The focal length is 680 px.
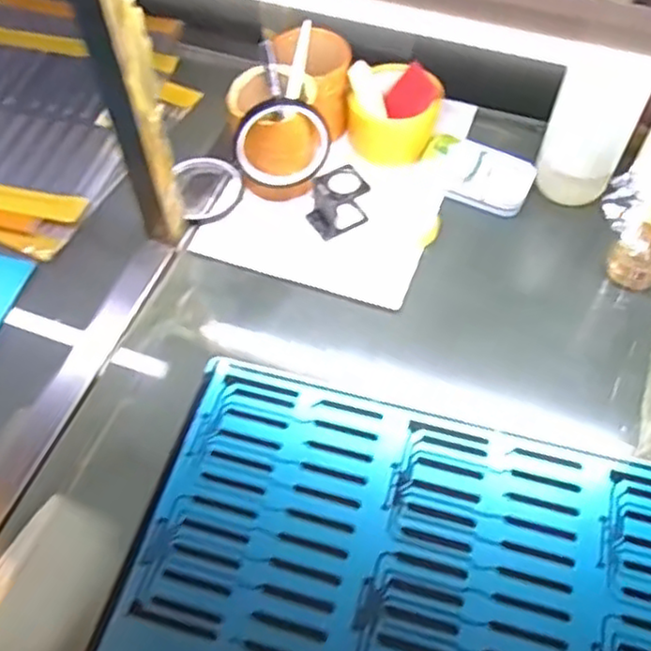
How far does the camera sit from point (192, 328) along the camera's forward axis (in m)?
0.639

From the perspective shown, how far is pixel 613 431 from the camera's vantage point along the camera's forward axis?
1.858ft

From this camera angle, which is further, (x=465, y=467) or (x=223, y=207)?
(x=223, y=207)

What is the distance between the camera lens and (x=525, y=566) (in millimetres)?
502

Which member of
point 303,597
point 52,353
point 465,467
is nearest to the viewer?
point 303,597

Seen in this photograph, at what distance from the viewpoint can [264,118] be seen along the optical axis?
2.067 feet

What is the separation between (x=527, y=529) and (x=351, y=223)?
340 mm

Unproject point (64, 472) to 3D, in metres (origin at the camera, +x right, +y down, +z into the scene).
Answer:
(-0.212, 0.119, 0.554)

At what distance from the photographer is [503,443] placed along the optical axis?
0.552 metres

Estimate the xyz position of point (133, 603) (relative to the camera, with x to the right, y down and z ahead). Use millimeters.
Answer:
(-138, 199, 491)

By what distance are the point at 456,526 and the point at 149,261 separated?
379 millimetres

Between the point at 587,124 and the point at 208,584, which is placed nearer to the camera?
the point at 208,584

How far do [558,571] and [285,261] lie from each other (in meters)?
0.363

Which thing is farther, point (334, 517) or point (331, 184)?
point (331, 184)

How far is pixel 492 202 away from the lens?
693 mm

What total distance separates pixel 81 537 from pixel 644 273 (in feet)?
1.783

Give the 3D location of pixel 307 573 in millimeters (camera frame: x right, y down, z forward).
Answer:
(-13, 181, 500)

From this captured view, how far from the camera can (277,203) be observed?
70.4 centimetres

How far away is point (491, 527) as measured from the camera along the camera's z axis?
51.5 centimetres

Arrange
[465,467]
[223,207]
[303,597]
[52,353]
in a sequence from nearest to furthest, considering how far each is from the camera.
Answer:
1. [303,597]
2. [465,467]
3. [52,353]
4. [223,207]

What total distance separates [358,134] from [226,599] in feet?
1.604

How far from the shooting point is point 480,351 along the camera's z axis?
24.02 inches

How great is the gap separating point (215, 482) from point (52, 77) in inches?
22.71
